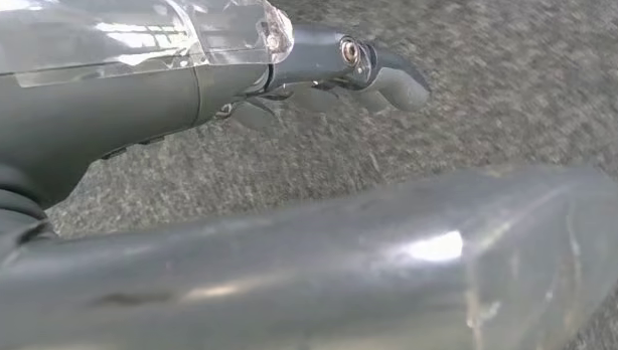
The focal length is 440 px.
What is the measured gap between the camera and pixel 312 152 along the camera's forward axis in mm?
477

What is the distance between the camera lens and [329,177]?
1.539ft

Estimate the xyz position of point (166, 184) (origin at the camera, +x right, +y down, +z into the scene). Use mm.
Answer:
(-178, 13, 556)

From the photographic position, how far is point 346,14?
455 millimetres

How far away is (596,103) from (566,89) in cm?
2.8

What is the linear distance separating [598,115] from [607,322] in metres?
0.186

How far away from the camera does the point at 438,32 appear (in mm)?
419

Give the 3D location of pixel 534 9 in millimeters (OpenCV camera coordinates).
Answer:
(204, -150, 385)

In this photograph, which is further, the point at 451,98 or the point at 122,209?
the point at 122,209

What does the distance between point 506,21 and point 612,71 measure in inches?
3.98

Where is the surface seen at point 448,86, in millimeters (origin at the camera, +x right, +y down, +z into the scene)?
(135, -85, 417)

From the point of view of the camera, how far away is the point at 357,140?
0.455 m

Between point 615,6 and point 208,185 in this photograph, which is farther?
point 208,185

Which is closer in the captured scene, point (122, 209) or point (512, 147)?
point (512, 147)

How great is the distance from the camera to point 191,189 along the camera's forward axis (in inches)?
21.23

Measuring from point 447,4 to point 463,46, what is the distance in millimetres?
44

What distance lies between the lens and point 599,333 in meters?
0.370

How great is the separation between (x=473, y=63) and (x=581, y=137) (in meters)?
0.117

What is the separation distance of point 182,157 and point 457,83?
0.332 m

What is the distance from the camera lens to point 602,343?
0.369m

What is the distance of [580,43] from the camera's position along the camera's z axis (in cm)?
37.1
